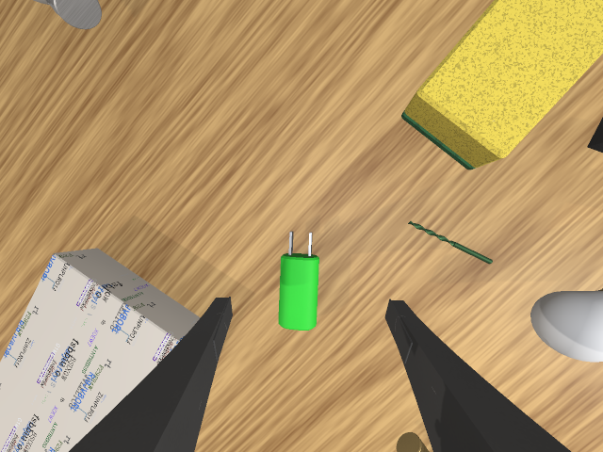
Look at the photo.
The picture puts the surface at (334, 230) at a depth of 16 centimetres.
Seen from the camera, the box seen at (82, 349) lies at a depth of 15 centimetres.
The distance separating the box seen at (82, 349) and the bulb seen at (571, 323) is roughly 28 centimetres.
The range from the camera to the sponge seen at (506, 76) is 12 centimetres.
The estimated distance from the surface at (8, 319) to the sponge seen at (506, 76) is 39 centimetres.
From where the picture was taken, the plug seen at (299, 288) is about 15 centimetres away.
